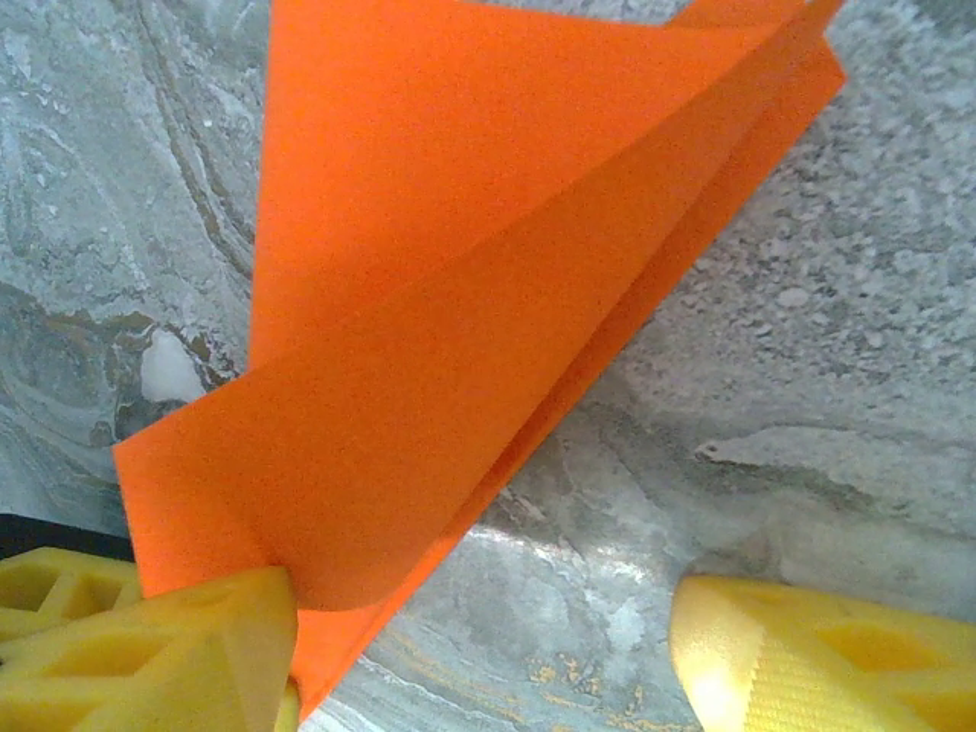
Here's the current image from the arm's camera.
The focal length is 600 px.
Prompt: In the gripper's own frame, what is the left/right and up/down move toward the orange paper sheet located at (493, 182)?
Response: 0.1 cm left / 5.9 cm up

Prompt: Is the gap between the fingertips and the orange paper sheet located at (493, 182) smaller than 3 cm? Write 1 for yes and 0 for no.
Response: 0

